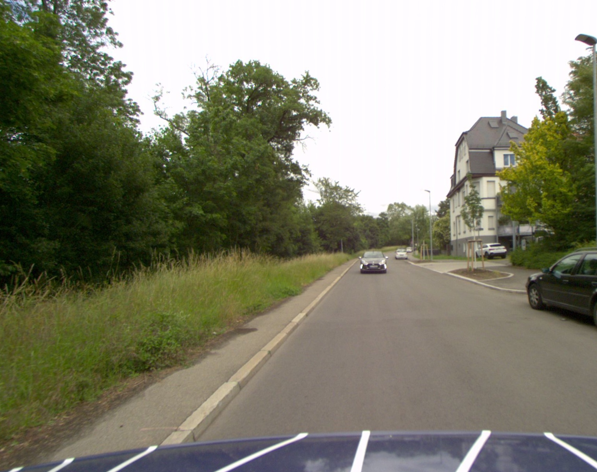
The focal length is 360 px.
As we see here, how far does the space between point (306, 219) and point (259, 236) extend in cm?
2226

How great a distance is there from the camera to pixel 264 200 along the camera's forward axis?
33.1 m

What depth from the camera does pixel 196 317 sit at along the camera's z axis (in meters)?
7.24

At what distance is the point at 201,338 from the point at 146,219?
476 inches

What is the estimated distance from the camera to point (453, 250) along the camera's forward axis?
48.5m

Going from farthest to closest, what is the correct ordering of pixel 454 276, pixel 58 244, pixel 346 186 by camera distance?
pixel 346 186 → pixel 454 276 → pixel 58 244

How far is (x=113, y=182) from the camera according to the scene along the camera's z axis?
1353cm

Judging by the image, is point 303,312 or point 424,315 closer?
point 424,315

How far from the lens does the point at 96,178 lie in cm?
1299

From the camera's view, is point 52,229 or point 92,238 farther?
point 92,238

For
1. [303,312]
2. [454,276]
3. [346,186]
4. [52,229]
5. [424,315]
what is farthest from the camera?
[346,186]

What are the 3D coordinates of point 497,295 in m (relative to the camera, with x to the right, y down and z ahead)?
(6.46, 1.93, 10.36)

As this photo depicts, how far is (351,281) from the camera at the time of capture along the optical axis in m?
18.1

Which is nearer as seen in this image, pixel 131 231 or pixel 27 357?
pixel 27 357

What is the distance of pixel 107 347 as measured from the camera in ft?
15.2

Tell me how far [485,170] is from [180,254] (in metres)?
30.8

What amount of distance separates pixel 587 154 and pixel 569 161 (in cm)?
228

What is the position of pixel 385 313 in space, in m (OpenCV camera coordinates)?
(2.21, 1.94, 8.50)

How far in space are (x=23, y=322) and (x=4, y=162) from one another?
16.1 feet

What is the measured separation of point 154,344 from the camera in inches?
201

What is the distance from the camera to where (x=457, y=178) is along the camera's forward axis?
146 feet

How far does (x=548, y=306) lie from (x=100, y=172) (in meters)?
14.0

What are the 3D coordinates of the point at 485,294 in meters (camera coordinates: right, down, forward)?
(6.39, 1.96, 11.01)
